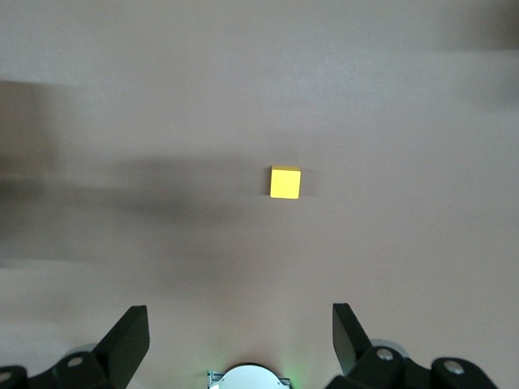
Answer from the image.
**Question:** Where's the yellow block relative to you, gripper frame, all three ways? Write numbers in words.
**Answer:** right six centimetres, up four centimetres, forward thirty-eight centimetres

